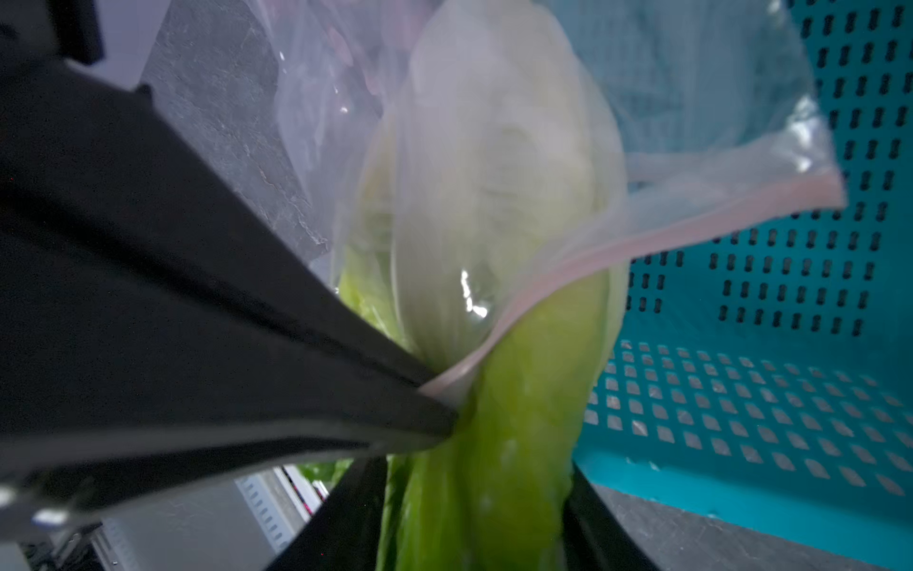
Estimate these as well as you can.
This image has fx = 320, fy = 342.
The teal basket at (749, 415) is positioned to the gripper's right.
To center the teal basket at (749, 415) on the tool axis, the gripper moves 139 millimetres right and 36 millimetres down.
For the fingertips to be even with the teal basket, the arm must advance 49 millimetres.
